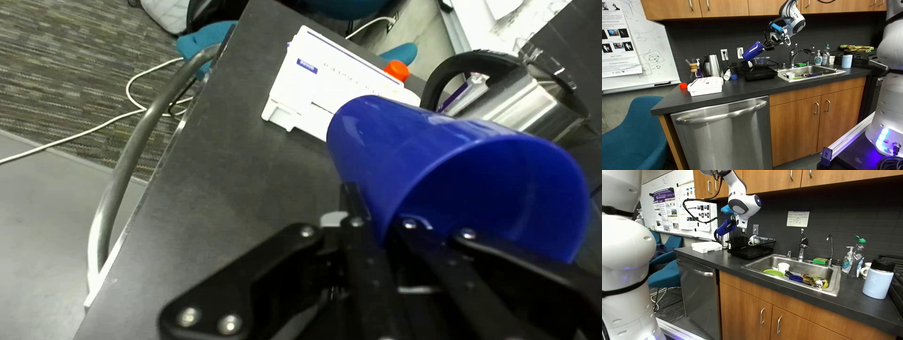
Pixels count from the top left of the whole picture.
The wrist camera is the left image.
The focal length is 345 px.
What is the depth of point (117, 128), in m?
1.46
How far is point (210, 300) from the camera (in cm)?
8.7
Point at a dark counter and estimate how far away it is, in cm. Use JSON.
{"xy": [244, 188], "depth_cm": 44.2}
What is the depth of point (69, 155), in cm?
131.7
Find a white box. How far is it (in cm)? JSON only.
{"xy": [324, 75], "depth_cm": 55.9}
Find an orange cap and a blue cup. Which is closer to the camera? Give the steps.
Orange cap: at (398, 69), depth ≈ 76.9 cm
Blue cup: at (390, 137), depth ≈ 15.8 cm
Compare the depths: 15.8 < 76.9
Answer: blue cup
